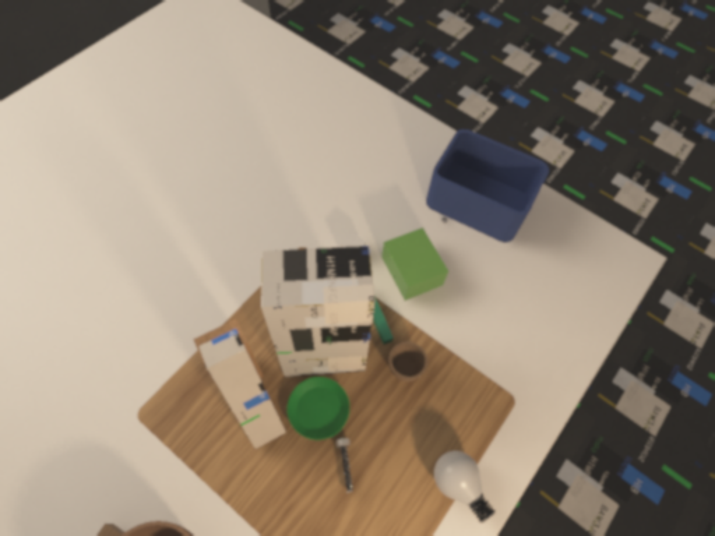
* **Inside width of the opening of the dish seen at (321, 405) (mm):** 83
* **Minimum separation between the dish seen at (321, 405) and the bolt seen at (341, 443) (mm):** 7
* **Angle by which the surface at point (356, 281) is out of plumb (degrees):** 90
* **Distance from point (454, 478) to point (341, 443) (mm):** 150
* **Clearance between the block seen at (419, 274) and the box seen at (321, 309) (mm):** 82
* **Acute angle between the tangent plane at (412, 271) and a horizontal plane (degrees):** 0
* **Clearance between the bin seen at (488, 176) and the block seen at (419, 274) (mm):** 70
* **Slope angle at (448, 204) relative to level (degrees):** 90
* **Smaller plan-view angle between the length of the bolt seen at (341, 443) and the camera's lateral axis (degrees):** 81
